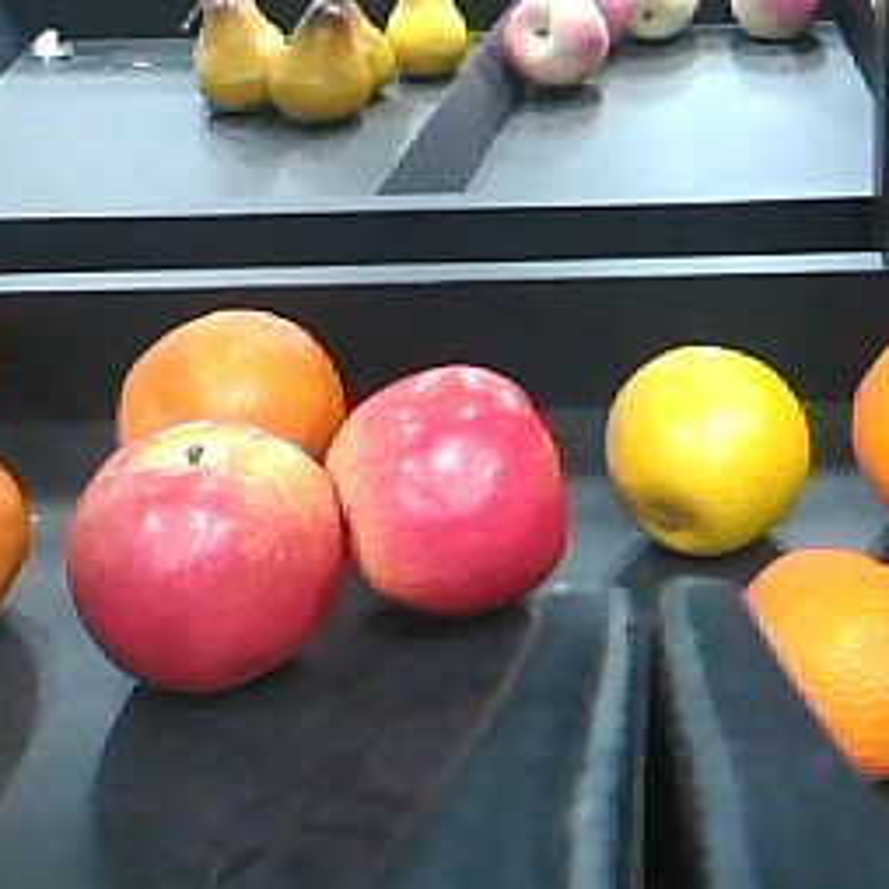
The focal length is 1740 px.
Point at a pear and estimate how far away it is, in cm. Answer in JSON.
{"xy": [432, 36], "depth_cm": 148.3}
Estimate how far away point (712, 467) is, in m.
0.679
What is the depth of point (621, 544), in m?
0.730
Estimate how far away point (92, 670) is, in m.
0.643
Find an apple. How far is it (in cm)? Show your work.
Location: (204, 530)
Endpoints: (68, 558), (344, 558)
Size in pixels = 344 - 68 = 276 px
True size ~ 9.5 cm
Distance from the camera = focal length * true size / size in pixels = 1740 * 9.5 / 276 = 59.9 cm
